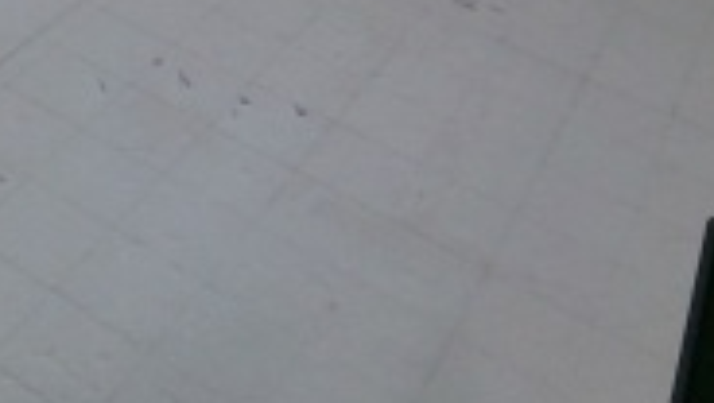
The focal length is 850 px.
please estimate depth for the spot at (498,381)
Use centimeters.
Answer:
17.7 centimeters.
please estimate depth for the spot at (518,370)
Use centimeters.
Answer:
18.0 centimeters.
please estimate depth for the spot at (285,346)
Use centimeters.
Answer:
17.0 centimeters.
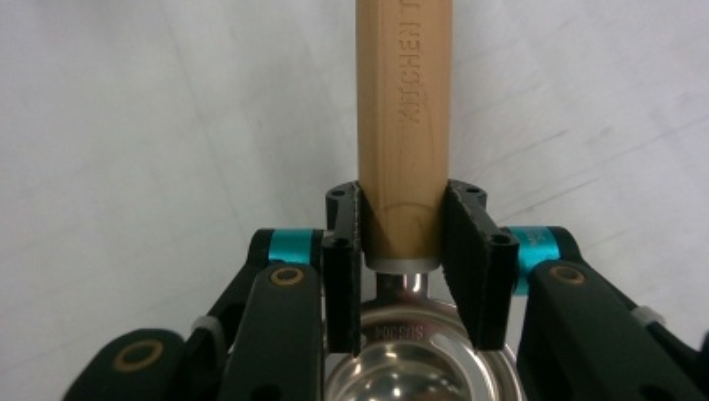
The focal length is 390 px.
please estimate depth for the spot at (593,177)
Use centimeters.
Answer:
13.0 centimeters.
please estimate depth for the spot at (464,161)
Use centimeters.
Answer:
13.5 centimeters.
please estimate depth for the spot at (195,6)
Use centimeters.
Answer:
15.8 centimeters.
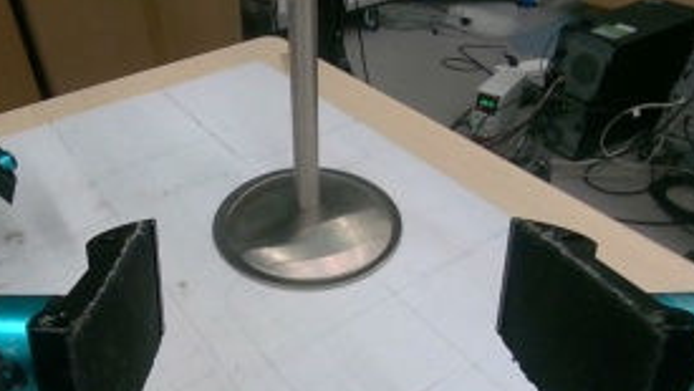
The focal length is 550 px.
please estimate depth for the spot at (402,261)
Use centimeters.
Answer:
40.3 centimeters.
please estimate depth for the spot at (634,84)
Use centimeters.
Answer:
166.3 centimeters.
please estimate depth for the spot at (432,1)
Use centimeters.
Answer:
294.8 centimeters.
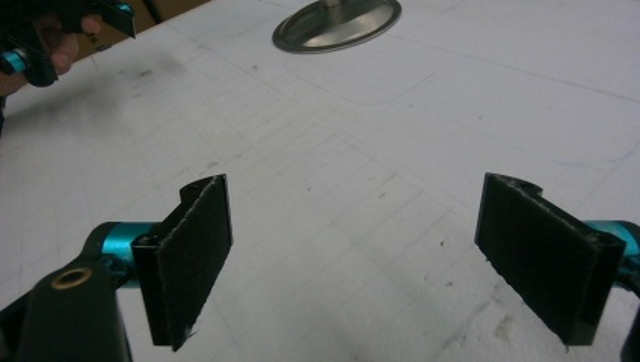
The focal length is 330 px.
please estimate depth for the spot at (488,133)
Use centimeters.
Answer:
19.2 centimeters.
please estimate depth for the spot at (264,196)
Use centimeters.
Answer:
19.9 centimeters.
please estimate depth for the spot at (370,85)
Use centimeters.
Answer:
26.1 centimeters.
